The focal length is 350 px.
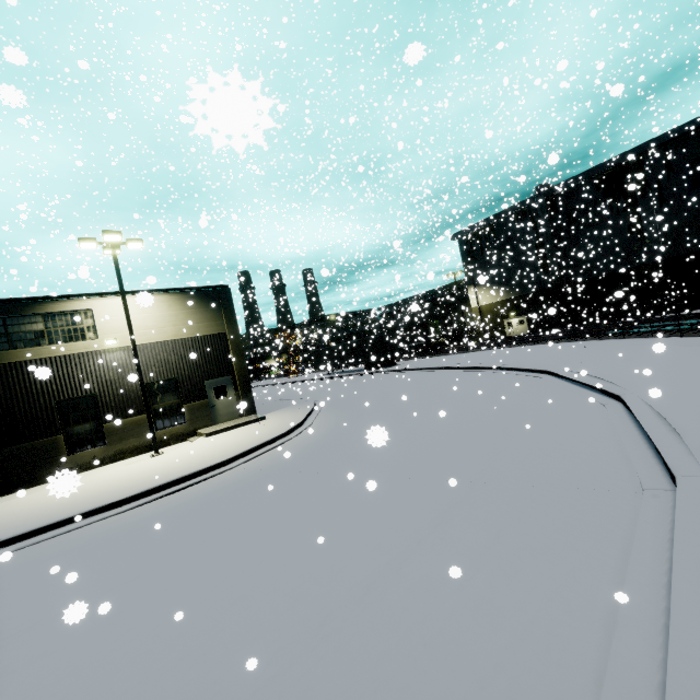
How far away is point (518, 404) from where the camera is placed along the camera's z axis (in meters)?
12.0

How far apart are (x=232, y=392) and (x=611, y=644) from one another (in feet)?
63.4

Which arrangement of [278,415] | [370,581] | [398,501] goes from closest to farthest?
[370,581] < [398,501] < [278,415]

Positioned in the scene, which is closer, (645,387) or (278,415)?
(645,387)

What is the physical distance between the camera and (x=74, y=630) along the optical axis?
478 cm

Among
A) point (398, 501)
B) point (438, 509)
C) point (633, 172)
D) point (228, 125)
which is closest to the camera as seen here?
point (228, 125)

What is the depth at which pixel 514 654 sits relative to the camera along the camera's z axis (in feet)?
10.4

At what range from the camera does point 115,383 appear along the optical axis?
1686 centimetres

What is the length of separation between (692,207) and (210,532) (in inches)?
1726

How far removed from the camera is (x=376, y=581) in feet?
14.9

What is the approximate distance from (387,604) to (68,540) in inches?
319

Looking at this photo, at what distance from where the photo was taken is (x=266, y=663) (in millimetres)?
3613

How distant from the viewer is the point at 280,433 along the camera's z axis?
46.4 ft

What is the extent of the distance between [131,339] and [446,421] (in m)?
14.1

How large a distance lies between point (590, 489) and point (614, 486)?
368mm

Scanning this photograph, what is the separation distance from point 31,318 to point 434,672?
19.8m

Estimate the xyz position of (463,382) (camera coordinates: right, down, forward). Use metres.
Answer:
(6.15, 1.75, 19.00)

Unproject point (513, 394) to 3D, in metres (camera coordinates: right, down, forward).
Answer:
(6.37, 1.72, 13.62)

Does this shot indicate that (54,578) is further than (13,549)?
No

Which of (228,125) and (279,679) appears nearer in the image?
(228,125)

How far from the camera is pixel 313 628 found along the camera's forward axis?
3973 millimetres

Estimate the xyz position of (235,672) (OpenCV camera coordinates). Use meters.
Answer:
(-1.17, 3.30, 3.58)

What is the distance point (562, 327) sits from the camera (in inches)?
1505
